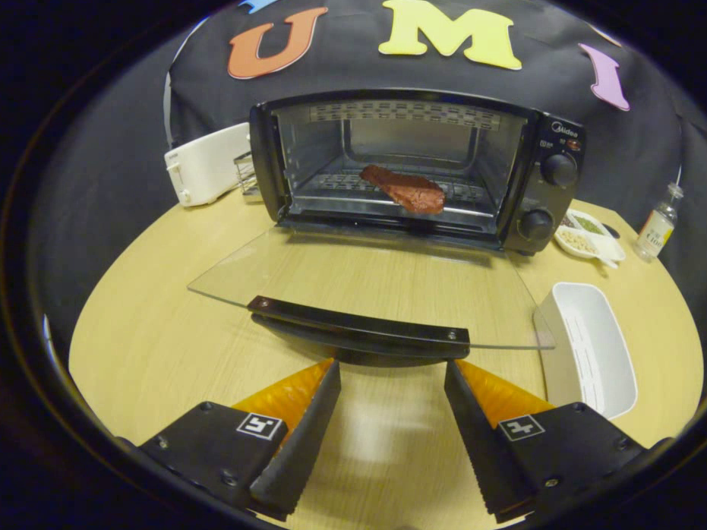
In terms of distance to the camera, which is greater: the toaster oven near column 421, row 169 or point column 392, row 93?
toaster oven near column 421, row 169
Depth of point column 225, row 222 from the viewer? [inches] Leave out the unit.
15
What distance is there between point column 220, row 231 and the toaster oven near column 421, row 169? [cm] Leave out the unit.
37
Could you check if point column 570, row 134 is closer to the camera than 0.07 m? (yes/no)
no
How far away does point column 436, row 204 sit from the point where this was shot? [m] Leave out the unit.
0.24
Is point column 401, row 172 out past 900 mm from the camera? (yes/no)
no
